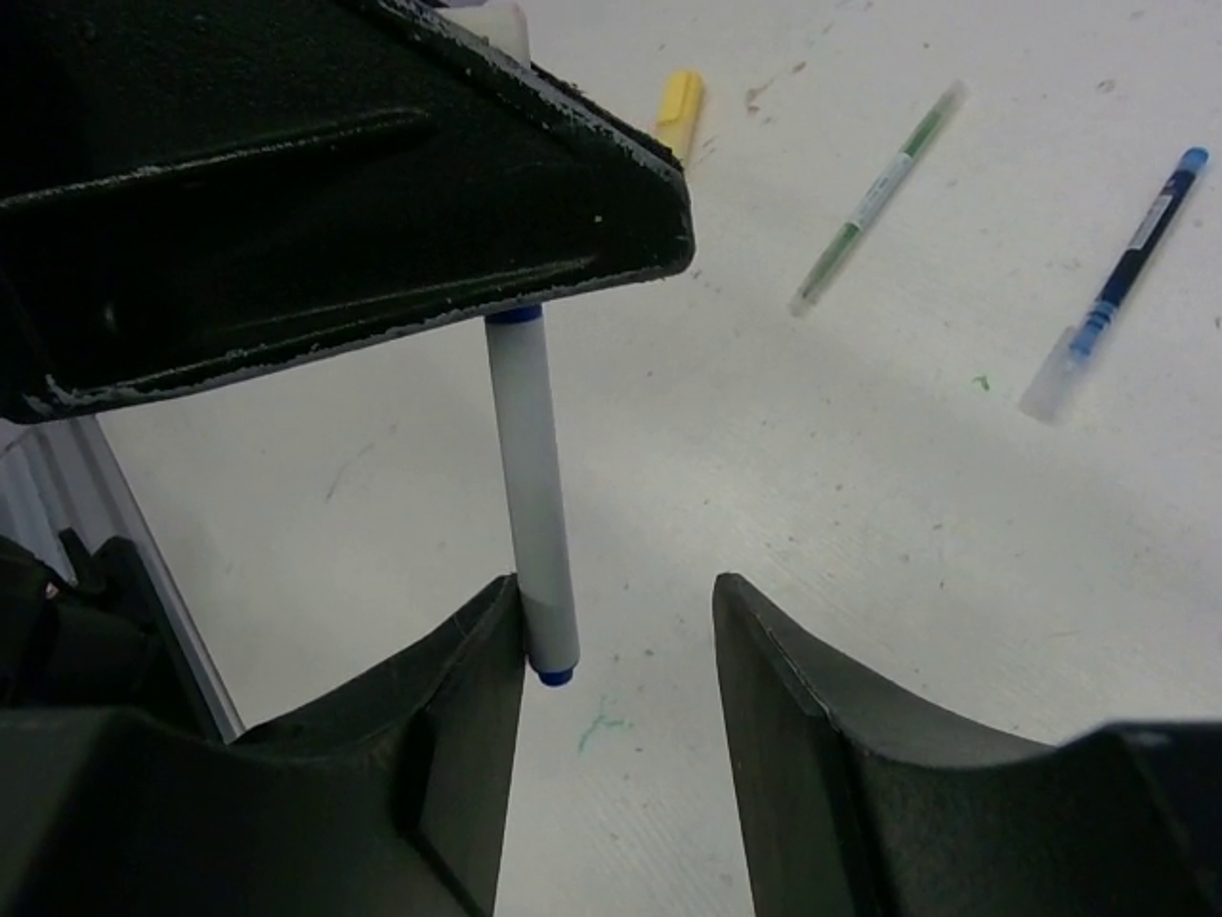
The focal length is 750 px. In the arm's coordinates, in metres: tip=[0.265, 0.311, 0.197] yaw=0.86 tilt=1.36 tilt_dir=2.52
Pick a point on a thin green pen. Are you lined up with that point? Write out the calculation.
Thin green pen: at (892, 176)
Where the gripper would land if lowered vertically: (619, 560)
Error right in the picture ≈ 0.076 m
Error up in the picture ≈ 0.254 m
Picture right, in the arm's axes = (cos(yaw), sin(yaw)) = (cos(0.86), sin(0.86)) = (0.652, 0.758)
Picture up, in the arm's axes = (-sin(yaw), cos(yaw)) = (-0.758, 0.652)
Move = error right × picture right + error up × picture up = 0.076 × (0.652, 0.758) + 0.254 × (-0.758, 0.652) = (-0.143, 0.223) m
Goal = tip + move = (0.265, 0.311) + (-0.143, 0.223) = (0.122, 0.534) m
Length of the move = √((-0.143)² + 0.223²) = 0.265 m
Lined up (within 0.02 m)? 0.265 ≥ 0.02, so no
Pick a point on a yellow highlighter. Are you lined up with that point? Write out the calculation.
Yellow highlighter: at (684, 86)
Where the gripper would land if lowered vertically: (619, 560)
Error right in the picture ≈ -0.028 m, after correcting for the viewing angle (in raw pixels, the point is right of the landing spot)
Error up in the picture ≈ 0.362 m
Picture right, in the arm's axes = (cos(yaw), sin(yaw)) = (cos(0.86), sin(0.86)) = (0.652, 0.758)
Picture up, in the arm's axes = (-sin(yaw), cos(yaw)) = (-0.758, 0.652)
Move = error right × picture right + error up × picture up = -0.028 × (0.652, 0.758) + 0.362 × (-0.758, 0.652) = (-0.293, 0.215) m
Goal = tip + move = (0.265, 0.311) + (-0.293, 0.215) = (-0.028, 0.526) m
Length of the move = √((-0.293)² + 0.215²) = 0.363 m
Lined up (within 0.02 m)? 0.363 ≥ 0.02, so no
